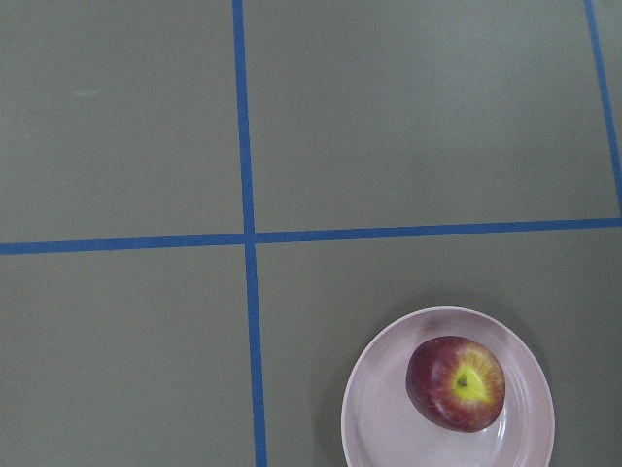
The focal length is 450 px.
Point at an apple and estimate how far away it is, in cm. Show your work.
Location: (454, 377)
Endpoints: (406, 375), (505, 391)
Apparent size = sqrt((505 - 406)**2 + (391 - 375)**2) = 100 px
Actual size ~ 8.0 cm
Distance = focal length * actual size / apparent size = 450 * 8.0 / 100 = 36.0 cm
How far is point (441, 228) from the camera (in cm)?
43.3
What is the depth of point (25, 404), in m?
0.363
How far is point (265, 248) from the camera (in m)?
0.407
